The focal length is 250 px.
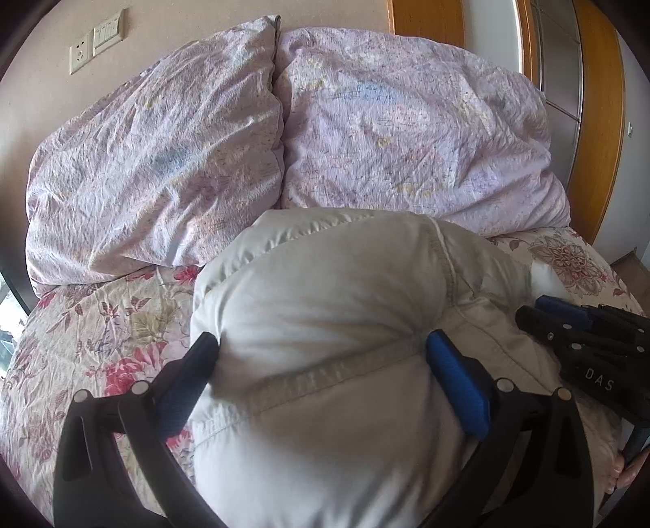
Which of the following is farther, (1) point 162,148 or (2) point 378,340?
(1) point 162,148

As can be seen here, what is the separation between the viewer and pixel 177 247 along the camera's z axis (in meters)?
0.273

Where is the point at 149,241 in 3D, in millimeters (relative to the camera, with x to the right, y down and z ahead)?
(-229, -31, 269)

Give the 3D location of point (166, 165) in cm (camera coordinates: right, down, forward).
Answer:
(-20.1, -12.8, 25.5)

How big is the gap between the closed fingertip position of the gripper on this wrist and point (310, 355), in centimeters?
3.6

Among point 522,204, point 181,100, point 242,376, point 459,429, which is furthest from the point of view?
point 522,204

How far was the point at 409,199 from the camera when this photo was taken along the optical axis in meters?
0.298

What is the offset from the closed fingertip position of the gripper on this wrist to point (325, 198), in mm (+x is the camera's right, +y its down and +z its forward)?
(3, -116, 167)

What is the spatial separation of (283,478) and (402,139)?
0.328 meters

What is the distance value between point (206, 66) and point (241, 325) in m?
0.342

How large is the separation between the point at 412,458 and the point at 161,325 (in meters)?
0.265

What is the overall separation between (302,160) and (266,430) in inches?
11.28

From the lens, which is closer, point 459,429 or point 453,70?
point 459,429

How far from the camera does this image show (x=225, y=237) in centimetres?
26.7

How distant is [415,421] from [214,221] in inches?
10.51

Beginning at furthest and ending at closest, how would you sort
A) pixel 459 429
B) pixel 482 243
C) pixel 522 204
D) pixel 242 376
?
pixel 522 204, pixel 482 243, pixel 242 376, pixel 459 429

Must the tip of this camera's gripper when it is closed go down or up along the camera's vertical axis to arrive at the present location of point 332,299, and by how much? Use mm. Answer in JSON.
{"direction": "up", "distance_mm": 20}

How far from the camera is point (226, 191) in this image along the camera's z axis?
272mm

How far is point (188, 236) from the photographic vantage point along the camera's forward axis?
0.869 feet

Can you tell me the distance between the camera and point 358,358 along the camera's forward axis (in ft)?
0.323

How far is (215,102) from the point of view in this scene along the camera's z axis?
0.233 m

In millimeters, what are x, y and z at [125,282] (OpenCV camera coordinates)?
(-287, 25, 276)

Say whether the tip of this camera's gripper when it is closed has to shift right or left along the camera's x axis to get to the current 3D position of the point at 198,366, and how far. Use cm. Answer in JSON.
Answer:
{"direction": "left", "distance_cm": 5.0}

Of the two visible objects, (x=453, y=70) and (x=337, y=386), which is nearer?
(x=337, y=386)

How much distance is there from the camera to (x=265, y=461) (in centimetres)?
6.6

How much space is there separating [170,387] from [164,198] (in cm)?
25.9

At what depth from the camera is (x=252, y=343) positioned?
0.100 m
